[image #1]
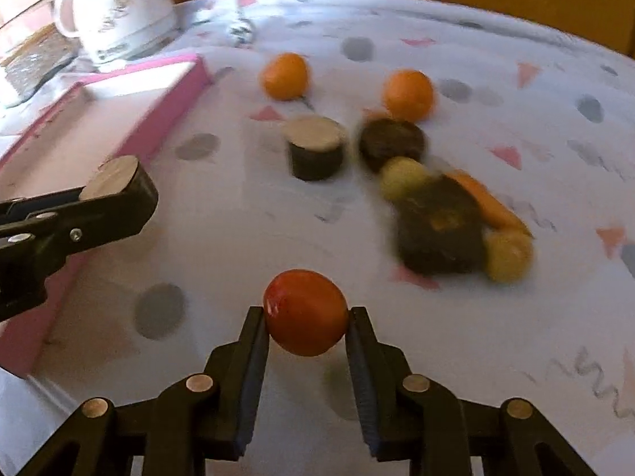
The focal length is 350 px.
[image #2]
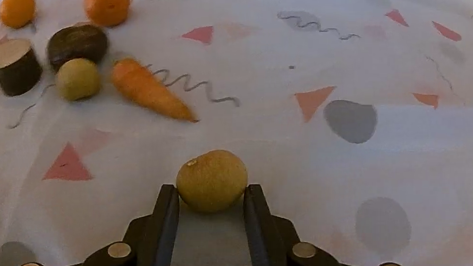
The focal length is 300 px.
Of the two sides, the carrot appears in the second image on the left.
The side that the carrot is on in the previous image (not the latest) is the right.
